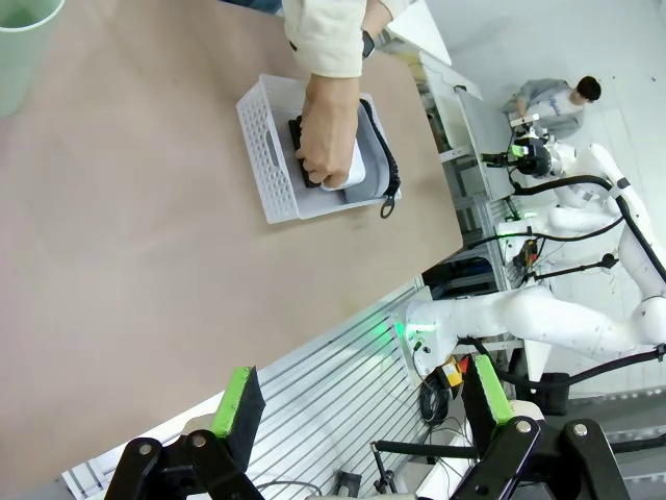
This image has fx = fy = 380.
In the actual world, the basket at [264, 167] is how far from the spot at pixel [457, 51]? Roughly is fine. Tell me briefly.
Answer:
approx 3.44 m
Tell me the distance between the camera and the spot at pixel [353, 311]. Roughly is fine. Answer in a sentence.
Answer:
The camera is 0.66 m from the spot at pixel [353, 311].
The basket at [264, 167]: more than 0.9 m from the lens or not? Yes or no?
Answer:
no
